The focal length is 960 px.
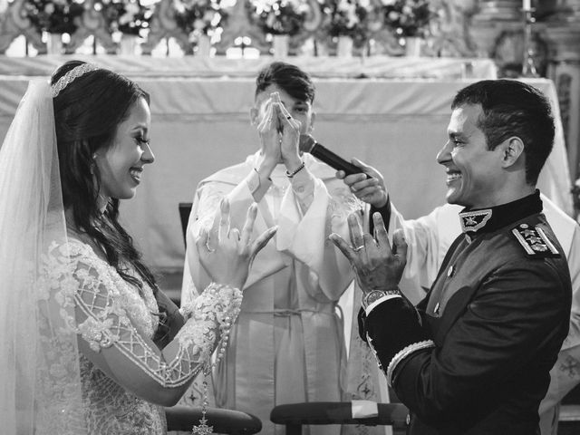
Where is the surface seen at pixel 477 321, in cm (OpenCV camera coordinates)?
(47, 26, 239)

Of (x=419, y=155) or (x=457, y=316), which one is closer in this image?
(x=457, y=316)

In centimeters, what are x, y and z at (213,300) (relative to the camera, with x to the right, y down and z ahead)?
(-22, 23, 271)

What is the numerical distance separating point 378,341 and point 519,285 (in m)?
0.41

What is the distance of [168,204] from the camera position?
19.1 feet

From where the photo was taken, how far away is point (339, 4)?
7.82m

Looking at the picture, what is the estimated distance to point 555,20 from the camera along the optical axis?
8289mm

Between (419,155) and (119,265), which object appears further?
(419,155)

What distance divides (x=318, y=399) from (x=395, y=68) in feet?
13.1

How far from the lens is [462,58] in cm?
805

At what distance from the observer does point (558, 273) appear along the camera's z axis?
243cm

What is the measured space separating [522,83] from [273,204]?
6.04 ft

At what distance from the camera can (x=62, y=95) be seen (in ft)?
8.78

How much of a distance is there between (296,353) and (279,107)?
108 centimetres

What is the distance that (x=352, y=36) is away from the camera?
7812 millimetres

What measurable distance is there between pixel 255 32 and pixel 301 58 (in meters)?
0.56

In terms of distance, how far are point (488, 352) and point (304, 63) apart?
17.3 ft

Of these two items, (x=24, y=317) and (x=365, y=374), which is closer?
(x=24, y=317)

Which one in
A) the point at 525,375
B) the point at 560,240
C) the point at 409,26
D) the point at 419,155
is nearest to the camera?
the point at 525,375

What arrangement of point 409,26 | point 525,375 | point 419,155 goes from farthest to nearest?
point 409,26 → point 419,155 → point 525,375

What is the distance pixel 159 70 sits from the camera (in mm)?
7133

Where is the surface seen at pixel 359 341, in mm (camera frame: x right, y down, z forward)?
(305, 545, 4211)

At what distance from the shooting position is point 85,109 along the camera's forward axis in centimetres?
266
